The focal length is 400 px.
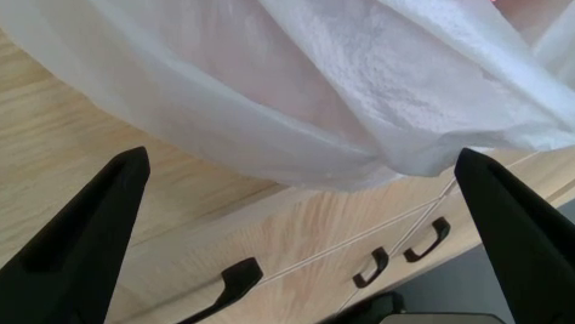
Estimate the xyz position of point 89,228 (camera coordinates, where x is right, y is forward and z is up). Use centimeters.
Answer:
(-4.6, 9.1, -1.5)

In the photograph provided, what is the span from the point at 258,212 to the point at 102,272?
0.319ft

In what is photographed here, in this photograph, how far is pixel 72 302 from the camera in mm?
78

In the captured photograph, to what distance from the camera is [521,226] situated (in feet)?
0.317

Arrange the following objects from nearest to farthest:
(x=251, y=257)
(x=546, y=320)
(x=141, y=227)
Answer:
(x=546, y=320) < (x=141, y=227) < (x=251, y=257)

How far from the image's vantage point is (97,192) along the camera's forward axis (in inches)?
4.04

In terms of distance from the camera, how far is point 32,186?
0.168 m

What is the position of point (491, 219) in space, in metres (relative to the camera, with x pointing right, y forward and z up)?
(0.055, 0.110, -0.016)

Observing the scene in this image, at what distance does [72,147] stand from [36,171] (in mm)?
18

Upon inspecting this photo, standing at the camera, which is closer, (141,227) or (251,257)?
(141,227)

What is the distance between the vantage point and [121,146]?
17.2cm

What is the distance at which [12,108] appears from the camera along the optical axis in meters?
0.168

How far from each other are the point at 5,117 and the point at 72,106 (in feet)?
0.090

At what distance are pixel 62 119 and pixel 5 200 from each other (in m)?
0.041

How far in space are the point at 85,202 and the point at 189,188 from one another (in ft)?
0.245

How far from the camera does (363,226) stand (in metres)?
0.302

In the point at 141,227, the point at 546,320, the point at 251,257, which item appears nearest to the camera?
the point at 546,320

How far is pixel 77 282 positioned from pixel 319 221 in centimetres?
17.6

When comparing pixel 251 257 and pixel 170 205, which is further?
pixel 251 257

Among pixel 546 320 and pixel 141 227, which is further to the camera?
pixel 141 227

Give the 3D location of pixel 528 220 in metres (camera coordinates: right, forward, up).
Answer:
(0.057, 0.096, -0.014)

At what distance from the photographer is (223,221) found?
0.574 ft

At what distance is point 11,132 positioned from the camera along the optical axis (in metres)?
0.168
